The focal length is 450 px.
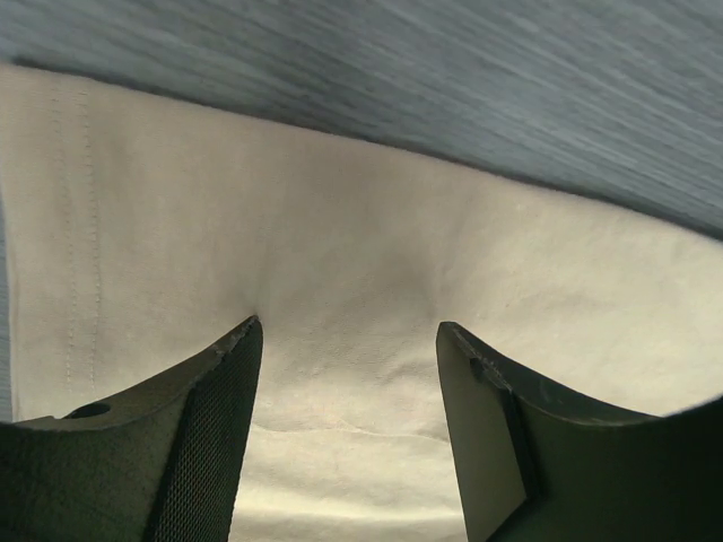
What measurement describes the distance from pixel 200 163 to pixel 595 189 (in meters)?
0.129

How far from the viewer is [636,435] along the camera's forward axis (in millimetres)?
46

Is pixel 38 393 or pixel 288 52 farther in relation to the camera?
pixel 38 393

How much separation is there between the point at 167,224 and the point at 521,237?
0.117m

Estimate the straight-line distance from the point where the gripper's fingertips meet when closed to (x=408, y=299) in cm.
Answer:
2.5

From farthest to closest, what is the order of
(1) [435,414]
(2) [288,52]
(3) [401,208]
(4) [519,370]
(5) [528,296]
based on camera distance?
(1) [435,414], (5) [528,296], (3) [401,208], (2) [288,52], (4) [519,370]

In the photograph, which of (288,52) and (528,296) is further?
(528,296)

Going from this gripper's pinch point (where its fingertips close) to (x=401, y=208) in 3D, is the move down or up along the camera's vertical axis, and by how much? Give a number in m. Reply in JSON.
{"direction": "up", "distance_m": 0.039}

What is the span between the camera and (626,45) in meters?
0.130

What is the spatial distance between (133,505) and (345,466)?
0.146m

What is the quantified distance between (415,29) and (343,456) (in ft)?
0.546

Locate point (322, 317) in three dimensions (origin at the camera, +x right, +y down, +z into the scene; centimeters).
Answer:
(-1.4, 1.6, 15.9)

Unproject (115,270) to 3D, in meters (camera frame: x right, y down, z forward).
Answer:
(-0.079, -0.001, 0.141)

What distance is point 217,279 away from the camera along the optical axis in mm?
147

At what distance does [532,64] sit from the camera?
5.08 inches

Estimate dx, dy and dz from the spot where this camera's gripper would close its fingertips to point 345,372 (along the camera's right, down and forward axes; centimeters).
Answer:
(-0.3, 2.0, 2.3)

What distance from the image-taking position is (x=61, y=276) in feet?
0.456

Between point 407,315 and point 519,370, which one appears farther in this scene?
point 407,315

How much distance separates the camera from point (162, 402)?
7.7cm

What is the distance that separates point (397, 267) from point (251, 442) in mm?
97

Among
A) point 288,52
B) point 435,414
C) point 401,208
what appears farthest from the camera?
point 435,414

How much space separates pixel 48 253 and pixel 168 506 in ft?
0.329

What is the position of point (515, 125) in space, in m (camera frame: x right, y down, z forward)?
(0.047, -0.046, 0.137)

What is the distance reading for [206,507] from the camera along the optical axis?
91 mm

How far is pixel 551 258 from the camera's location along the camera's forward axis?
0.161 metres

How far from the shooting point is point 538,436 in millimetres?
68

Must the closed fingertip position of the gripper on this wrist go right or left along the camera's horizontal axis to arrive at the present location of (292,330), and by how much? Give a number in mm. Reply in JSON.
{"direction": "left", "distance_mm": 22}
